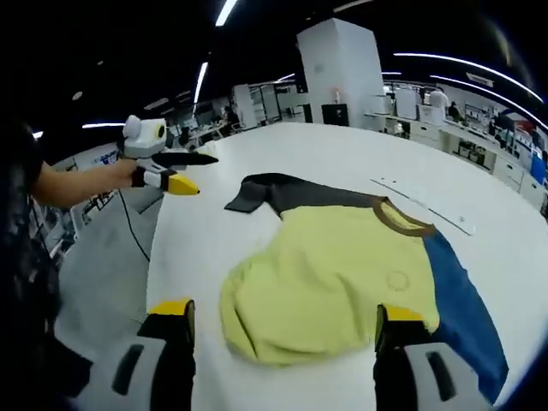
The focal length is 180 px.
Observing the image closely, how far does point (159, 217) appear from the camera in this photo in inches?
18.34

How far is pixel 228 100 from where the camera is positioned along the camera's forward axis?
469.1 cm

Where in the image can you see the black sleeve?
(274, 193)

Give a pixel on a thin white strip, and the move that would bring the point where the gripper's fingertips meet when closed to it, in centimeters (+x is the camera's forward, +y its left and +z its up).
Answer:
(419,205), offset (17.8, -28.6, 8.6)

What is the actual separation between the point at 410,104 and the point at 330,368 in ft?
7.984

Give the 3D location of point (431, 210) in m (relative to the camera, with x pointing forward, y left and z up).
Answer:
(0.287, -0.320, 0.021)

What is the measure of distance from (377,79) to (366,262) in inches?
126.28

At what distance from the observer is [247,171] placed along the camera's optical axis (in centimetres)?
60.4

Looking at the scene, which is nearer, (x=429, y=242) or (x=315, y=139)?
(x=429, y=242)

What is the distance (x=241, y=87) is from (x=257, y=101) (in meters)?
0.714

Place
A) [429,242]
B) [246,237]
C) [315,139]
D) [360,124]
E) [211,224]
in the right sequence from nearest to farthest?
[429,242], [246,237], [211,224], [315,139], [360,124]

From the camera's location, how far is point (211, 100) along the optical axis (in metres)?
4.495

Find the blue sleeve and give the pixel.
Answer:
(454, 300)

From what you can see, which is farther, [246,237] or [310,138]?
[310,138]

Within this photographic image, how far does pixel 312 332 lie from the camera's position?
0.168 metres

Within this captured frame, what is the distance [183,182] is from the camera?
209mm

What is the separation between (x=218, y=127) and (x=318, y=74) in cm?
324.4

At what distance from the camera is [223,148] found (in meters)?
1.086

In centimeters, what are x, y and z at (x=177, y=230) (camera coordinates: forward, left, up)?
(38.5, 25.1, -2.6)

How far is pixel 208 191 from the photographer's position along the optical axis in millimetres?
531
